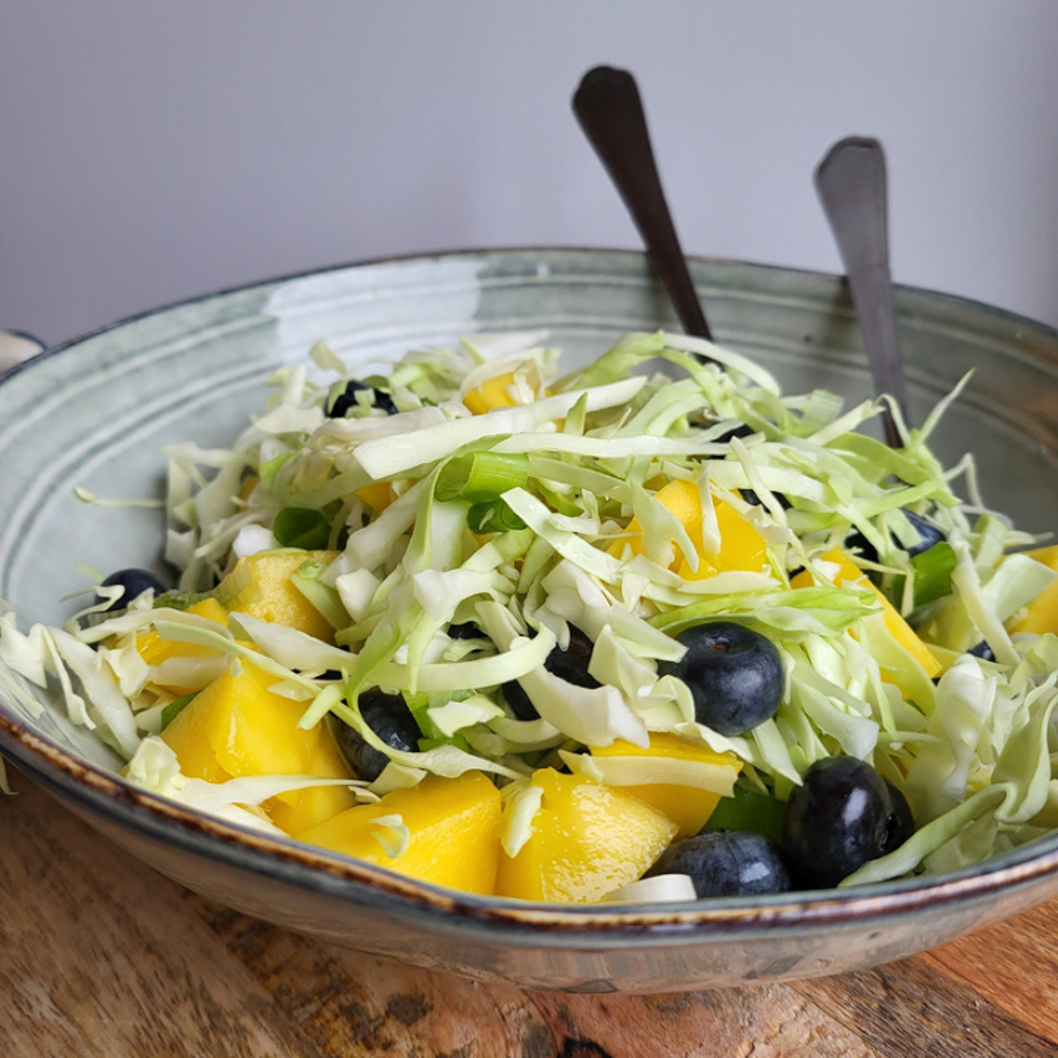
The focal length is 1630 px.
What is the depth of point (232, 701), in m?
0.231
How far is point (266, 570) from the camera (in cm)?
25.5
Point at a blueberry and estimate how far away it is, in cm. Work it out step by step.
Position in the image: (726, 864)
Endpoints: (660, 858), (788, 872)
Apparent size = √((788 - 660)² + (872 - 858)²) = 129 px
Physical size ≈ 1.7 cm
Distance from the camera = focal length · physical size / apparent size = 1630 · 1.7 / 129 = 21.5 cm
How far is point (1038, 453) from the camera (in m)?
0.320
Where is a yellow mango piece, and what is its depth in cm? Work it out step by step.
Position in the image: (432, 832)
Endpoints: (296, 835), (498, 832)
Apparent size = √((498 - 296)² + (835 - 832)²) = 202 px
Physical size ≈ 2.8 cm
Distance from the camera = focal length · physical size / apparent size = 1630 · 2.8 / 202 = 22.6 cm
